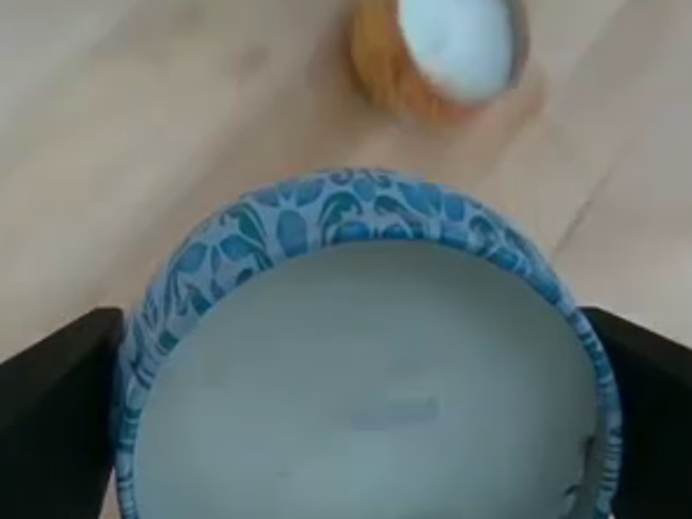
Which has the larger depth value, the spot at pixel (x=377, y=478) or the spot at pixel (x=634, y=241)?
The spot at pixel (x=634, y=241).
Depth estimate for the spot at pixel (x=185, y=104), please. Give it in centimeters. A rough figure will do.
25 cm.
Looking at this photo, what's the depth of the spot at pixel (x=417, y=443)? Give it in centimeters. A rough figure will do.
10 cm.
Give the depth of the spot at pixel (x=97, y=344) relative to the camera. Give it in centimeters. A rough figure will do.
9 cm.
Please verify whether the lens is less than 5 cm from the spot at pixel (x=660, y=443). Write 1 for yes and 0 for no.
0
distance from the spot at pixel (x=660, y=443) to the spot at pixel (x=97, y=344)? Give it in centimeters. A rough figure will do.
7 cm.
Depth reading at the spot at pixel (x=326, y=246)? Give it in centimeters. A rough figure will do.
8 cm.
